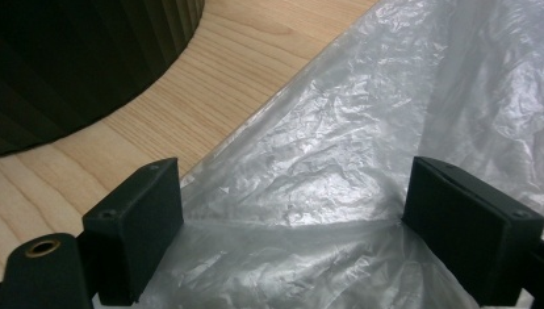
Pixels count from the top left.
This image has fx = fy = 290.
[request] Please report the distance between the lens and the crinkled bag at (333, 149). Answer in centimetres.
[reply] ~11.2 centimetres
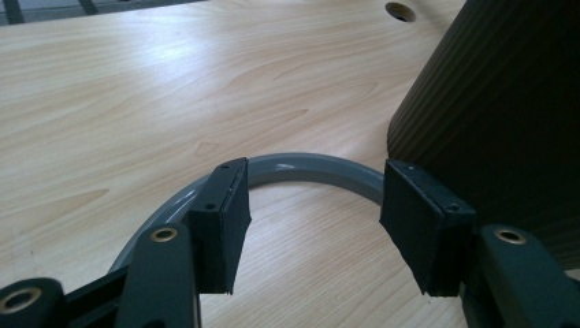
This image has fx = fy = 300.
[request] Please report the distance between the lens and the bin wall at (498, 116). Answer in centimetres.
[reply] ~17.2 centimetres
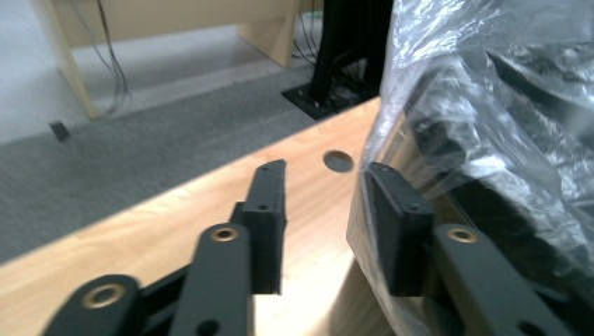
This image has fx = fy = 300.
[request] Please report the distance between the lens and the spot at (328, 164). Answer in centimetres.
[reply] ~46.9 centimetres
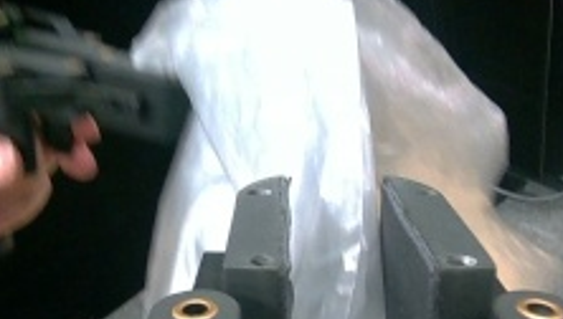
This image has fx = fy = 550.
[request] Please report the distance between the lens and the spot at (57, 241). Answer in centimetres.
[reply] ~126.3 centimetres
